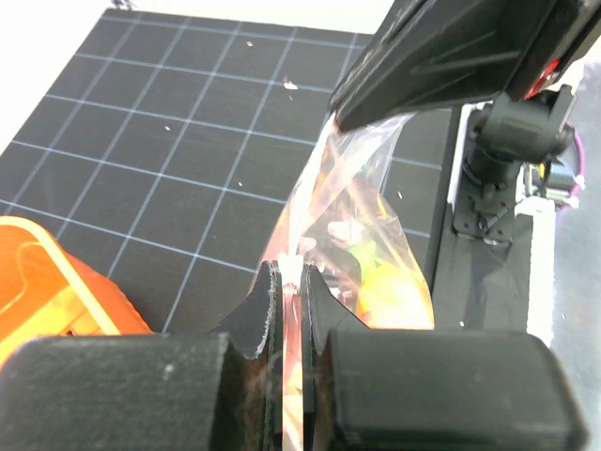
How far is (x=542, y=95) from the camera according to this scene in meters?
0.355

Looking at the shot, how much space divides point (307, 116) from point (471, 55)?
0.432 meters

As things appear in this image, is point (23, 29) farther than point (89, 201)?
Yes

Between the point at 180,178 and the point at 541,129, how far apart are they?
455mm

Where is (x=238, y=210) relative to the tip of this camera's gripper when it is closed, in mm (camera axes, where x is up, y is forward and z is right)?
(41, 363, -83)

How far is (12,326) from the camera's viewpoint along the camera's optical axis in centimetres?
44.3

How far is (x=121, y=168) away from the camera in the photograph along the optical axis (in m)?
0.568

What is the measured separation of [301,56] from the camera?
2.048 feet

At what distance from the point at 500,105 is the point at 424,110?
0.246m

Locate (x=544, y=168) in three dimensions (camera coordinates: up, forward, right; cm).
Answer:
(7.5, 46.5, 31.0)

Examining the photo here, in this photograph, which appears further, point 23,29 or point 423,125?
point 23,29

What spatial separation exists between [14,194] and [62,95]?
8.04 inches

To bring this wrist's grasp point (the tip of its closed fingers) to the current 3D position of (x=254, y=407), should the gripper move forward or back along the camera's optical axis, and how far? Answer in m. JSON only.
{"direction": "back", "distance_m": 0.093}

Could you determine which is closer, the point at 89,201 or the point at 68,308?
the point at 68,308

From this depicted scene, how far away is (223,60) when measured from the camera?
64.3 cm

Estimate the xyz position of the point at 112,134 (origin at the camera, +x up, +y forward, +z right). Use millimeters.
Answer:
(152, 599, -310)

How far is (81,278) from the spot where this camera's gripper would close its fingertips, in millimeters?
246

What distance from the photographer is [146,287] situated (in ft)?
1.574

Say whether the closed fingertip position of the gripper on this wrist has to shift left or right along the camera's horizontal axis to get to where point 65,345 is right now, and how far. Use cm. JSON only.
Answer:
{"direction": "left", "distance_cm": 1.8}

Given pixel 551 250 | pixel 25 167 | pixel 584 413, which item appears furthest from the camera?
pixel 25 167

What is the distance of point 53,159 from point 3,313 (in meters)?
0.276

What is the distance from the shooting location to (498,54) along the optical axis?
0.498 feet

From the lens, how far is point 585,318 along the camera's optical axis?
401 mm

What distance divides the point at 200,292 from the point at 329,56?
435mm

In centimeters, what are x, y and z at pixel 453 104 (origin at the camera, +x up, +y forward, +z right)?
(5.8, 17.4, 7.2)

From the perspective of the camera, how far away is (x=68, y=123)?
24.49 inches

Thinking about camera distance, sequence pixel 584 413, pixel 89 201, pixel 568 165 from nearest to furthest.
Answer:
pixel 584 413, pixel 568 165, pixel 89 201
